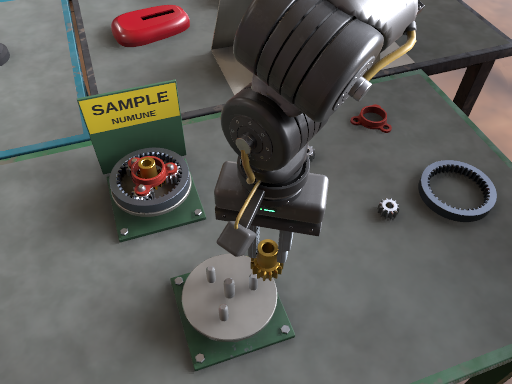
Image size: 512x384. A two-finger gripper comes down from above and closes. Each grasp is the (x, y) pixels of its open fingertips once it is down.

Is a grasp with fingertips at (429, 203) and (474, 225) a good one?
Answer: No

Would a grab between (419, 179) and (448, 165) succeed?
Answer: No

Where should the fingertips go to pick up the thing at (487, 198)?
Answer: [[415, 174], [436, 183]]

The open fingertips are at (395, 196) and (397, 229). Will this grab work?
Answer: Yes

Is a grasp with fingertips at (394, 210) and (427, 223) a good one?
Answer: No

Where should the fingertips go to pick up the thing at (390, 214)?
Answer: [[371, 205], [403, 217]]

